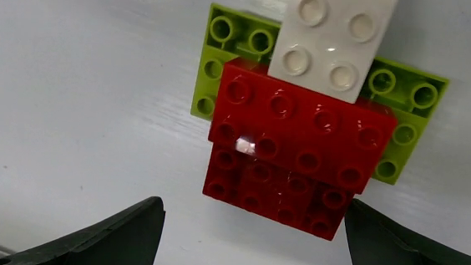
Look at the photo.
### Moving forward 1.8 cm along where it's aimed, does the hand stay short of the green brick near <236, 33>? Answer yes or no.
Yes.

